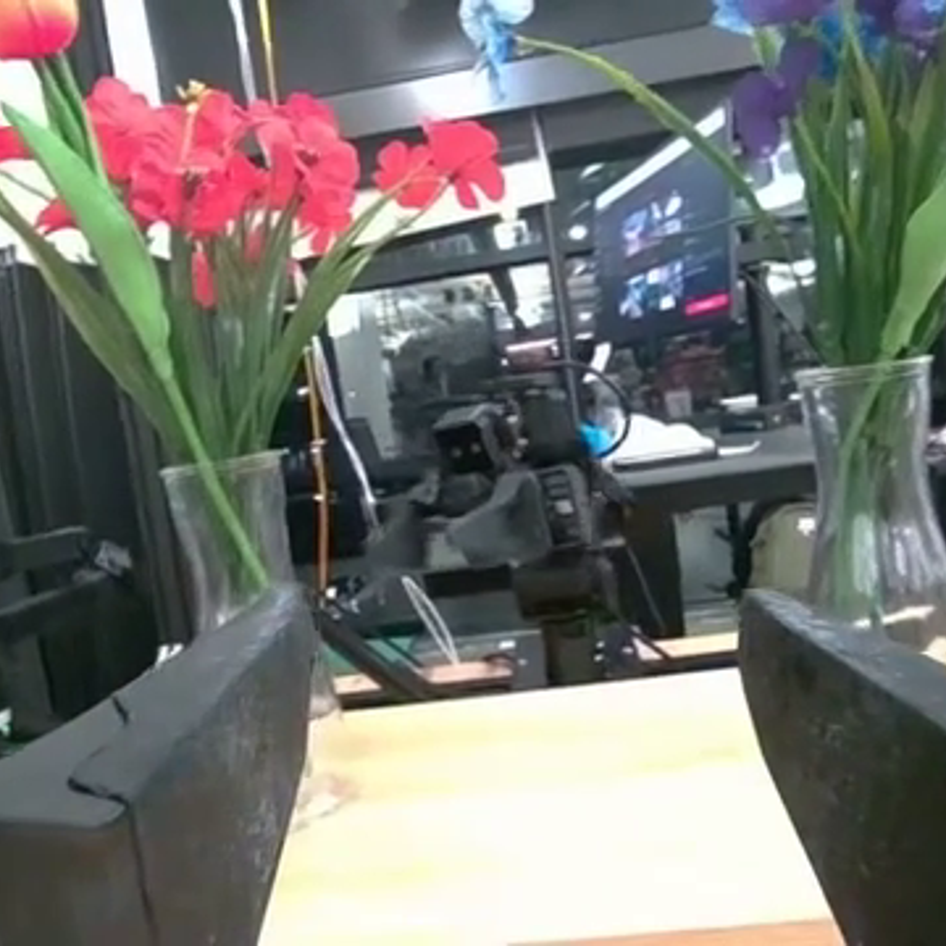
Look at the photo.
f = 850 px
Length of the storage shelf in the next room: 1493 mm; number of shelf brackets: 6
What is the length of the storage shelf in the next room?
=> The storage shelf in the next room is 1493 mm long.
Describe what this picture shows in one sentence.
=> Two clear vases of flowers, one with red blooms and one with blue and purple blooms, stand at a light wooden table, with black gripper fingers in front and a cluttered room with dark equipment behind.
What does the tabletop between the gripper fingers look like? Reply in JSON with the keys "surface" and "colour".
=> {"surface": "wooden tabletop", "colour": "light tan"}
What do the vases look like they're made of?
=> Clear glass or plastic
For the red flowers located at (235, 158), what's the left/right correction for the gripper? Answer in a sentence.
=> To line the gripper up with the red flowers located at (235, 158), it needs to move 4 inches to the left.
